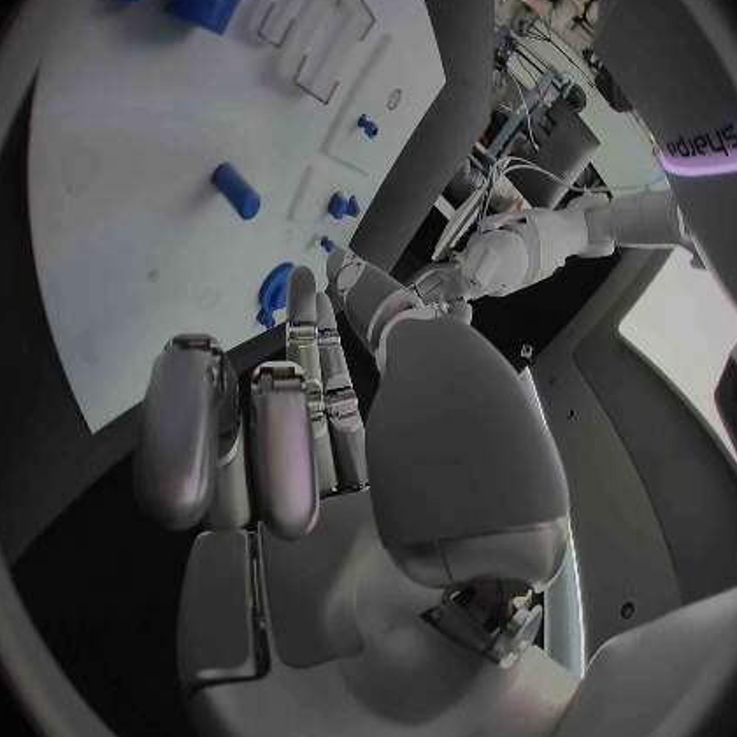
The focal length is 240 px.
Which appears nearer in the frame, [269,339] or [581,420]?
[269,339]

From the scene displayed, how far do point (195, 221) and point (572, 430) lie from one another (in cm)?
250.8

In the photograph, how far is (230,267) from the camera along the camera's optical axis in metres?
0.20

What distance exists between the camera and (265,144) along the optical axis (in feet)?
0.47

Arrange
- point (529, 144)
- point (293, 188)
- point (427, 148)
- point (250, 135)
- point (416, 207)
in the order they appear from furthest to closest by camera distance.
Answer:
point (529, 144) > point (416, 207) > point (427, 148) > point (293, 188) > point (250, 135)

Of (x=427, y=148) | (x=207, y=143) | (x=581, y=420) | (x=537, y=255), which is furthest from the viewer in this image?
(x=581, y=420)

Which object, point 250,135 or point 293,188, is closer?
point 250,135

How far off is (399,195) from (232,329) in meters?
0.38

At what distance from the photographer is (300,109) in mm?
140

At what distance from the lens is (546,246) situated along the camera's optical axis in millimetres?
312

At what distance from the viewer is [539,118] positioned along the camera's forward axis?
883 mm

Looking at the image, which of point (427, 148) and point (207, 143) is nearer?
point (207, 143)

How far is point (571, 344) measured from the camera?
81.27 inches

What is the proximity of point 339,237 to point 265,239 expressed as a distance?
15.6cm

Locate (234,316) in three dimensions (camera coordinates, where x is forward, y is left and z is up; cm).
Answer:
(25.9, 16.4, 4.8)

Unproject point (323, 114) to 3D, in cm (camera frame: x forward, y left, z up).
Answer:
(16.0, 4.2, 17.9)

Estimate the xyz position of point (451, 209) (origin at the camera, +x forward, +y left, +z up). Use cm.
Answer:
(141.2, -57.0, 87.2)

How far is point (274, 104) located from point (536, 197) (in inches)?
61.23

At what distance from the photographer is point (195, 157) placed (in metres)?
0.10

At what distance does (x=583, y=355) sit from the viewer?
1.81m

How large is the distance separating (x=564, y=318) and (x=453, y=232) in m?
1.91

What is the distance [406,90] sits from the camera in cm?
19.8

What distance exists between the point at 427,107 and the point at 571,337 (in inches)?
114.83
